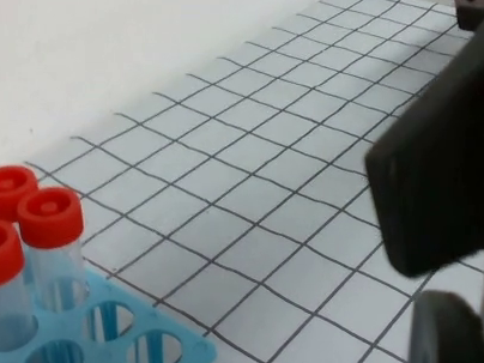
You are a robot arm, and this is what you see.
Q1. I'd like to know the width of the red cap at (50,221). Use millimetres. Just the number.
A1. 29

